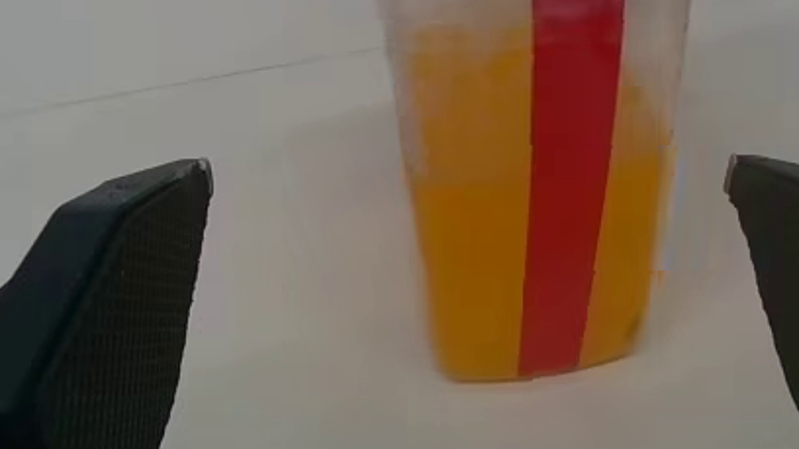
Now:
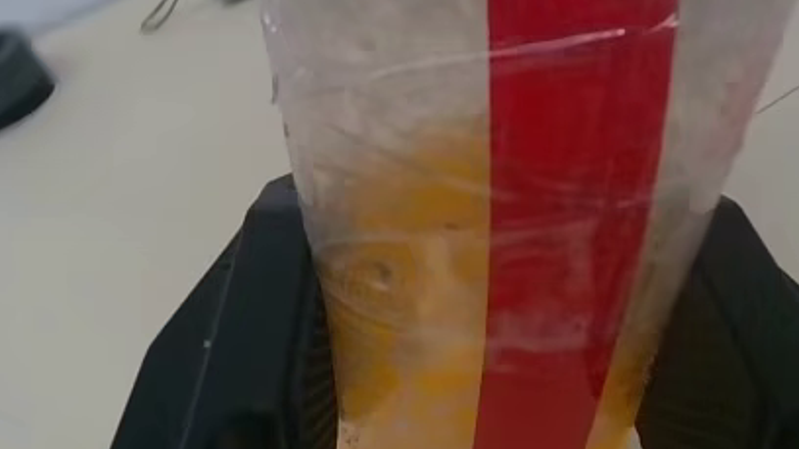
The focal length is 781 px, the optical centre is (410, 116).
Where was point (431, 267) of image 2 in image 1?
moved
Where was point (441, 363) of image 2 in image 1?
moved
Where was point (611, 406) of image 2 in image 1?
on the gripper
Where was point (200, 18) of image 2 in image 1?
out of view
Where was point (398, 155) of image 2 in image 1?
moved
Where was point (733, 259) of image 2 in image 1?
on the gripper
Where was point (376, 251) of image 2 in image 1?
moved
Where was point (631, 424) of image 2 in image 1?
on the gripper
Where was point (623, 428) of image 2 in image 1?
on the gripper
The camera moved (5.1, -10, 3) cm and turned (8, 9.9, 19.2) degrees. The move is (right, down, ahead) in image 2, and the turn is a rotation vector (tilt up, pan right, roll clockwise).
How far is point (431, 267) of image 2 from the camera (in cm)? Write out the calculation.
Match in image 1: it moved, so can't triangulate
Estimated depth ≈ 6.5 cm
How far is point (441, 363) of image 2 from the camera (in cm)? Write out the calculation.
Match in image 1: it moved, so can't triangulate
Estimated depth ≈ 6.9 cm
